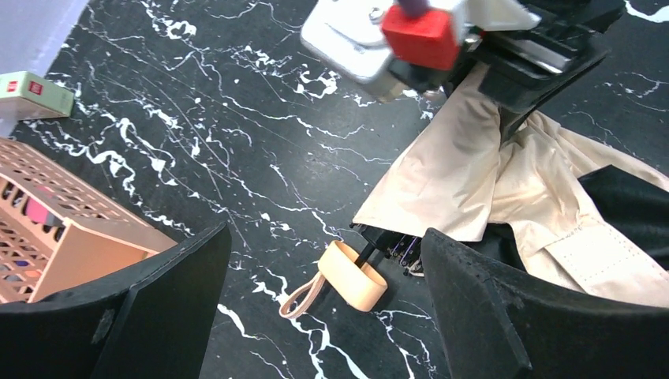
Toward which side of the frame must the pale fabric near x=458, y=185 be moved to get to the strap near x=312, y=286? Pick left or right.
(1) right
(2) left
2
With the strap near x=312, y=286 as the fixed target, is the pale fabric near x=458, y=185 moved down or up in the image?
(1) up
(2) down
2
